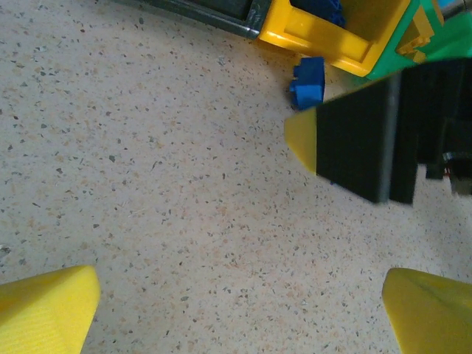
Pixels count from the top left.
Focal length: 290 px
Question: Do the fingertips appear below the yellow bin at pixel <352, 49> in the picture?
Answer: Yes.

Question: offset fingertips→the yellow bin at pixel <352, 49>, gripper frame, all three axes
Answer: To touch the yellow bin, the robot must shift its gripper 0.097 metres right, 0.058 metres up and 0.205 metres forward.

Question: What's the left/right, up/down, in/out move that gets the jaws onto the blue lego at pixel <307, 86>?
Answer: The fingertips will meet the blue lego at pixel <307, 86> after a gripper-frame move of 0.052 metres right, 0.033 metres up and 0.167 metres forward.

